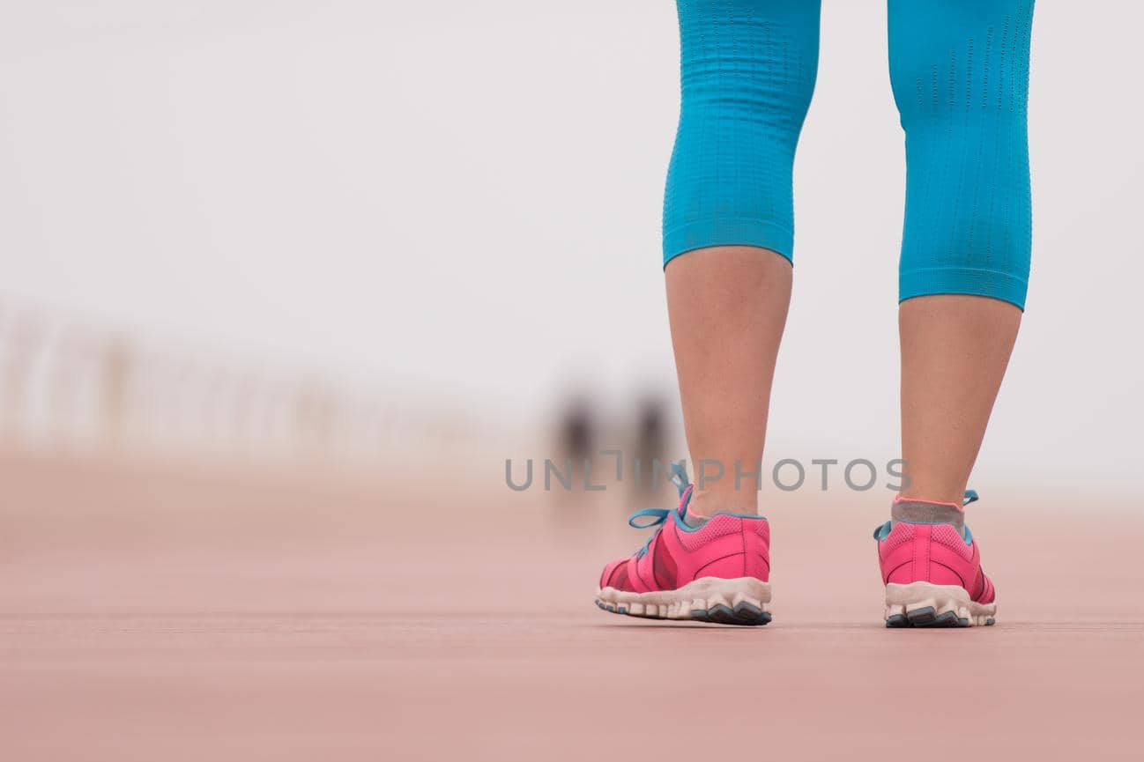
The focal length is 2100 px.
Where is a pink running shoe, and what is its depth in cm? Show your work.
Location: (693, 568)
Edges: (603, 575), (768, 562)
Size in the image = sqrt((768 - 603)^2 + (575 - 562)^2) = 166 px
Real size: about 14.3 cm
Distance from the camera = focal length * real size / size in the image = 2100 * 14.3 / 166 = 180.9 cm
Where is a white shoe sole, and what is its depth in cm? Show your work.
Location: (697, 602)
Edges: (597, 603), (773, 599)
Size in the image = sqrt((773 - 597)^2 + (603 - 599)^2) = 176 px
Real size: about 15.1 cm
Distance from the camera = focal length * real size / size in the image = 2100 * 15.1 / 176 = 180.2 cm
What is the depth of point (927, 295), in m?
1.853
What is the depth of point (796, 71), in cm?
188.7
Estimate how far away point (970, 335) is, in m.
1.840
